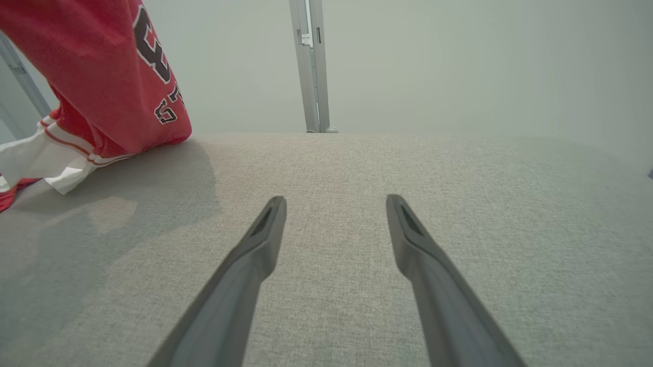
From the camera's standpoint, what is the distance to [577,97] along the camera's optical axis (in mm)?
594

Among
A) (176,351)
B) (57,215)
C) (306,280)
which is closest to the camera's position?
(176,351)

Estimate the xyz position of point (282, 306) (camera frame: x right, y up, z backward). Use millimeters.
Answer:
(-30, -87, -174)

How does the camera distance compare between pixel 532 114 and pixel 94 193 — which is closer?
pixel 94 193

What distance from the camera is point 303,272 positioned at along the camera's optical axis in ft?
0.636

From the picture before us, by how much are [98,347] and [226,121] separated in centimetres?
71.1

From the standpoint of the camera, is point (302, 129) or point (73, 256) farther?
point (302, 129)

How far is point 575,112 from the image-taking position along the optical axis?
0.614 metres

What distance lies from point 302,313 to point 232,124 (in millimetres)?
731

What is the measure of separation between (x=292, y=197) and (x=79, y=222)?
9.26 inches

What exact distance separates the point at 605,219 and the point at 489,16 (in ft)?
1.713

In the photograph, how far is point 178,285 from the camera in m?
0.193

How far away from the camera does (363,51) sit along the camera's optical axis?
0.628 meters

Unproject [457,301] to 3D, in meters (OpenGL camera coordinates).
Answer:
(0.033, -0.030, -0.062)

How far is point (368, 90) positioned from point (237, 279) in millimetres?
685

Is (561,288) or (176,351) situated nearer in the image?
(176,351)

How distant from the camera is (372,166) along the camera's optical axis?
31.4cm

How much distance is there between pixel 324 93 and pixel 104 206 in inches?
22.04

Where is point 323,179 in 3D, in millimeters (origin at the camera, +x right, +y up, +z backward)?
(-3, 3, -293)

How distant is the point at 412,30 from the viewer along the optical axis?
58.3 cm

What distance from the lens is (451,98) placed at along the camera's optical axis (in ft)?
2.141

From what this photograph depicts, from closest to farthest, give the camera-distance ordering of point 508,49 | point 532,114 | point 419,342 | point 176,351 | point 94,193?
1. point 176,351
2. point 419,342
3. point 94,193
4. point 508,49
5. point 532,114

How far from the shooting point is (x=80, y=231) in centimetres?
25.3
